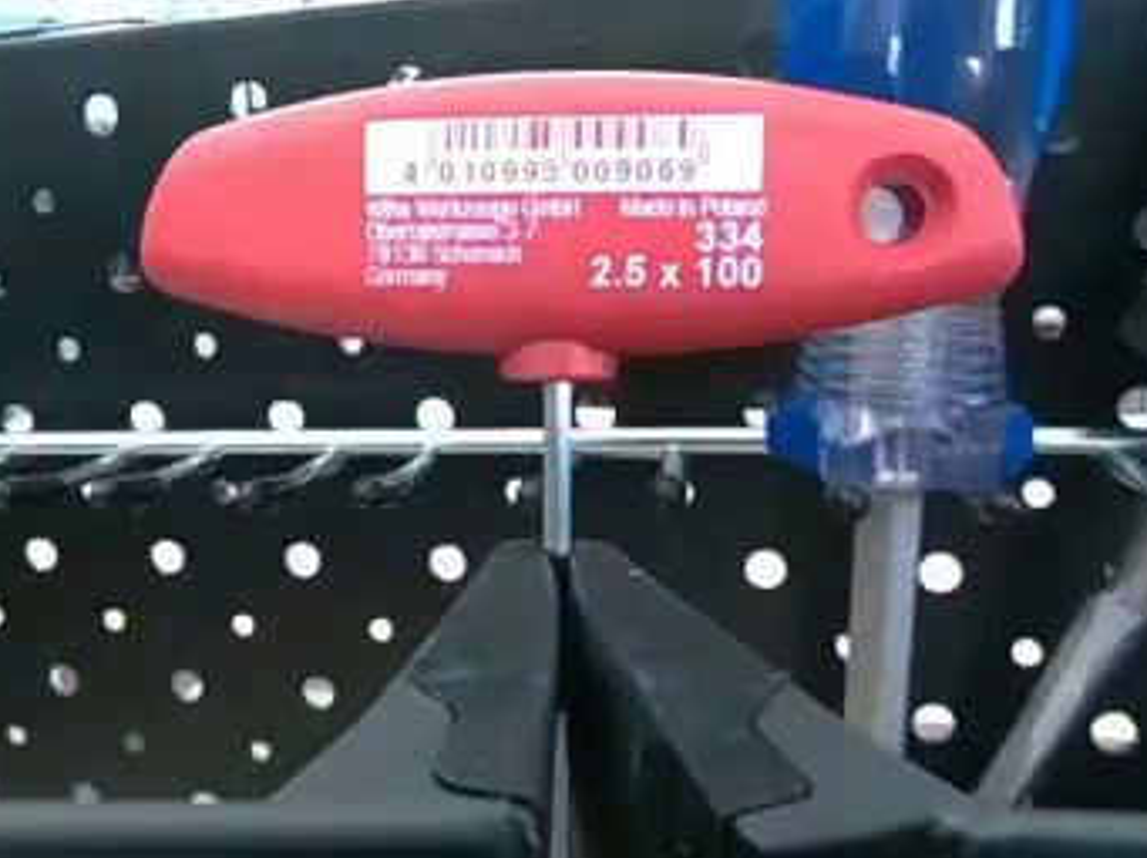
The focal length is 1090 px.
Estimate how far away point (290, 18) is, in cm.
16.1
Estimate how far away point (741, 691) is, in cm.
7.2
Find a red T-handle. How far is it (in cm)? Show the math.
Pixel: (576, 200)
Edges: (142, 227), (1020, 227)
Size in pixels = 1020 - 142 = 878 px
Physical size: about 7.6 cm
Depth = focal length * physical size / size in pixels = 1090 * 7.6 / 878 = 9.4 cm
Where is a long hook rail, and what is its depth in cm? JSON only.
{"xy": [142, 439], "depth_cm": 18.2}
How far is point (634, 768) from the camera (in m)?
0.074
